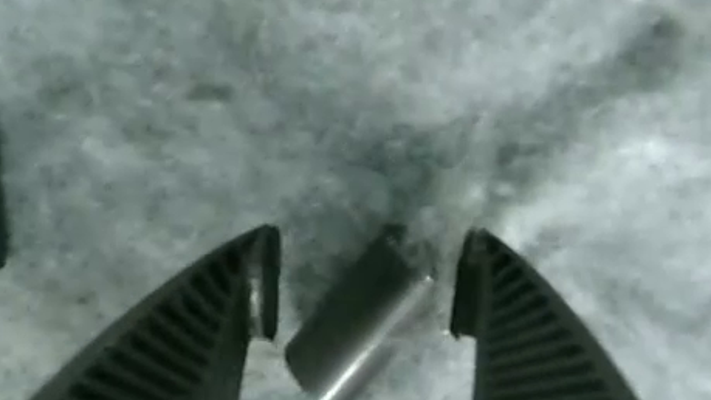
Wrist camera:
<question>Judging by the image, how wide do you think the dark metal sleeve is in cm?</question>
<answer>Roughly 1.4 centimetres.</answer>
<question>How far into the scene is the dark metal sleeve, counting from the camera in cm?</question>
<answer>Its depth is about 13.1 centimetres.</answer>
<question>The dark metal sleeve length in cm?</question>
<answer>close to 3.2 centimetres</answer>
